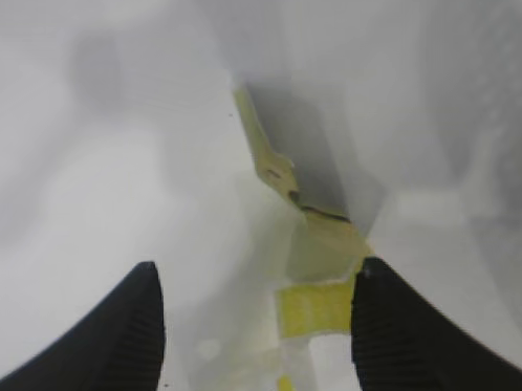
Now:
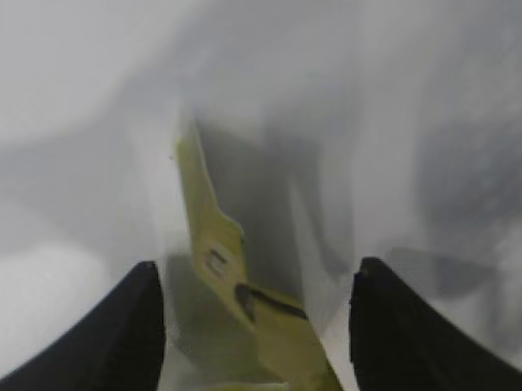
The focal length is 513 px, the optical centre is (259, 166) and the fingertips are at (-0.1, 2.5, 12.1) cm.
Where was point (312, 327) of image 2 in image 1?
[356, 229]
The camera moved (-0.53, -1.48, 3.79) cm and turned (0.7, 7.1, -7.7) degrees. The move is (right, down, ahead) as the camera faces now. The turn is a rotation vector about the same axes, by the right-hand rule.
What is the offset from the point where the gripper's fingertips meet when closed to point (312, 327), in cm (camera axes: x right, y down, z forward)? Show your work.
In image 1: (356, 229)
Lens distortion: small
Without the rotation = (356, 229) rotated by (-0.7, -7.1, 7.7) degrees = (282, 242)
Parallax in y = 242 − 327 = -85 px
Pixels from centre = 242 − 166 = 76 px
Depth = (focal length × move down − pixels from centre × move ahead) / parallax = (513 × (-1.48) − 76 × 3.79) / (-85) = (-759.24 − 288.04) / (-85) = -1047.28 / (-85) = 12.3 cm
Right of the camera = (x − centre x) × depth / focal length = (312 − 259) × 12.3 / 513 = 1.3 cm
Down from the camera = (y − centre y) × depth / focal length = (327 − 166) × 12.3 / 513 = 3.9 cm
Offset = (right, down, depth) − fingertips = (1.3, 3.9, 12.3) − (-0.1, 2.5, 12.1) = (1.4, 1.4, 0.2) cm
Between the fingers? maybe
